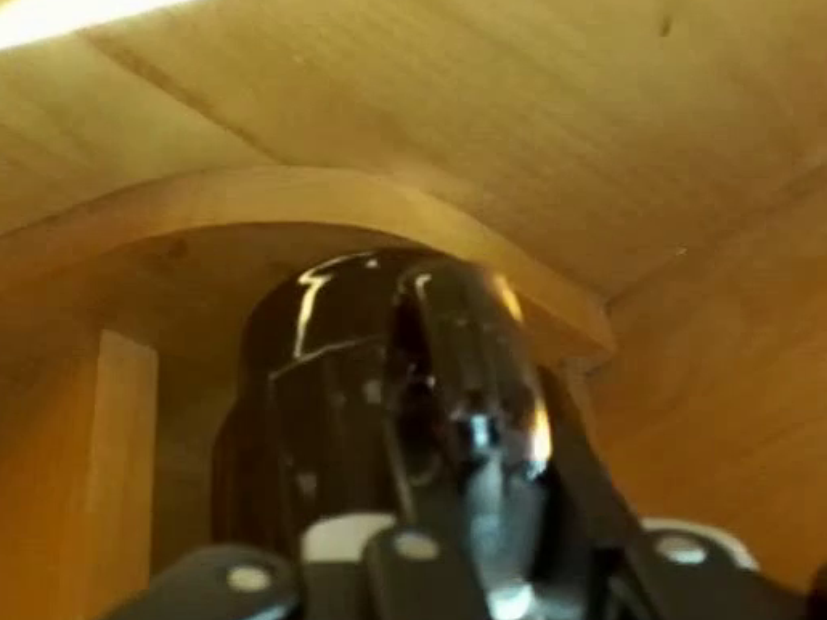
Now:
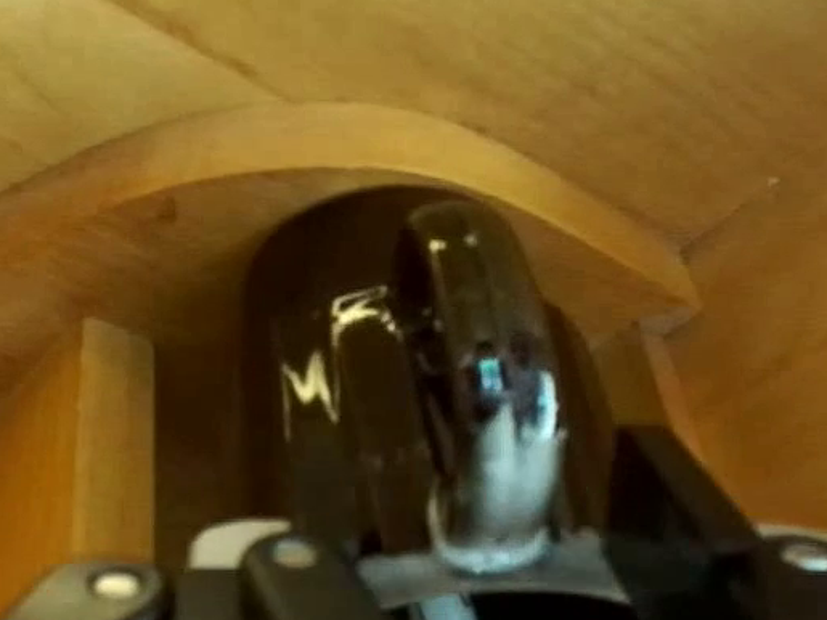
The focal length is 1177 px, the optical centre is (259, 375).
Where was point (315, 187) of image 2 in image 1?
[301, 237]
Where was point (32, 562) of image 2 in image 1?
[50, 534]
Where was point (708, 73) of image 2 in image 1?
[628, 163]
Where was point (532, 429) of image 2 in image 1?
moved
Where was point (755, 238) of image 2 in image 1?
[664, 298]
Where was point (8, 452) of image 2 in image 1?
[30, 437]
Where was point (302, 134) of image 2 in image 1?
[293, 192]
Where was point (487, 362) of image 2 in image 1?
moved
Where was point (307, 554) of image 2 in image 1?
on the gripper
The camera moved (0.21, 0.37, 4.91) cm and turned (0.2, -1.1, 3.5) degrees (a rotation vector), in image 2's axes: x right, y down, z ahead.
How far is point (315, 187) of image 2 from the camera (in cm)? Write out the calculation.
Match in image 1: (301, 237)
Lens distortion: small
Corrected for the turn = (301, 237) rotated by (-0.2, 1.1, -3.5) degrees = (315, 238)
Shift in y = 238 - 187 = 51 px
Pixels from centre = 238 - 375 = -137 px
Depth = (focal length × move down - pixels from centre × move ahead) / shift = (1177 × 0.37 - (-137) × 4.91) / 51 = (435.49 - (-672.67)) / 51 = 1108.16 / 51 = 21.7 cm
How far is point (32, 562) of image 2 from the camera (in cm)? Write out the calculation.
Match in image 1: (50, 534)
Lens distortion: small
Corrected for the turn = (50, 534) rotated by (-0.2, 1.1, -3.5) degrees = (83, 549)
Shift in x = 83 - 32 = 51 px
Pixels from centre = 83 - 259 = -176 px
Depth = (focal length × move right - pixels from centre × move ahead) / shift = (1177 × 0.21 - (-176) × 4.91) / 51 = (247.17 - (-864.16)) / 51 = 1111.33 / 51 = 21.8 cm
